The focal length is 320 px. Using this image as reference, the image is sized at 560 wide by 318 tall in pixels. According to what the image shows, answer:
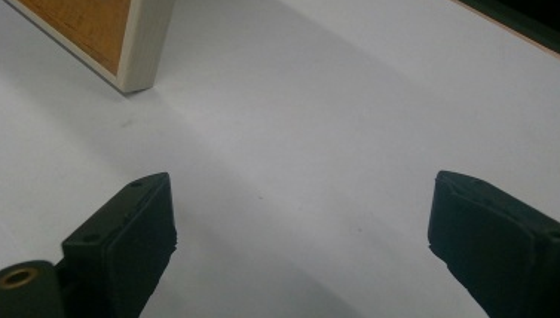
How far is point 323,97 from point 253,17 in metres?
0.087

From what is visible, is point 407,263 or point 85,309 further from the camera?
point 407,263

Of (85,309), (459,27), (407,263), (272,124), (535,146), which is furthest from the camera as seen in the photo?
(459,27)

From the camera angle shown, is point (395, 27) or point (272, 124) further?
point (395, 27)

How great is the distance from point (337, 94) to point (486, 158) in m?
0.104

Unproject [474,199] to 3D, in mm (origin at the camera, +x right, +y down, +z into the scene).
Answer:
(47, 10, 79)

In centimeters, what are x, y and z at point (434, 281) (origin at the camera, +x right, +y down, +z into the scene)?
(6.7, 5.3, 14.0)

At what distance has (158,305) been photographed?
105 millimetres

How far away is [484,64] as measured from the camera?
0.299m

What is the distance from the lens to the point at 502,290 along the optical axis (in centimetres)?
7.1

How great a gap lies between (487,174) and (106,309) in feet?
0.699

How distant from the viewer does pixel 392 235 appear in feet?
0.491

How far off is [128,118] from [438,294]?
0.158 meters

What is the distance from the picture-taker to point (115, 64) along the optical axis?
14.6cm

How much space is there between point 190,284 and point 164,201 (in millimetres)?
44

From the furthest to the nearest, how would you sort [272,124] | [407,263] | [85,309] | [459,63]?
[459,63] > [272,124] > [407,263] > [85,309]

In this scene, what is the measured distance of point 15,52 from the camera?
0.498 feet

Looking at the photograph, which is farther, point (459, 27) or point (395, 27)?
point (459, 27)

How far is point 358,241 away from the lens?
5.59 inches

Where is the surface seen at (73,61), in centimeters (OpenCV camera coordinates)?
(-10.4, -4.9, 15.9)

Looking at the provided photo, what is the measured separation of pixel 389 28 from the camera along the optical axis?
0.289 metres

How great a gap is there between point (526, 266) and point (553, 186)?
193 mm

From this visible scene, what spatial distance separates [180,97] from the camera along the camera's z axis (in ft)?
0.542
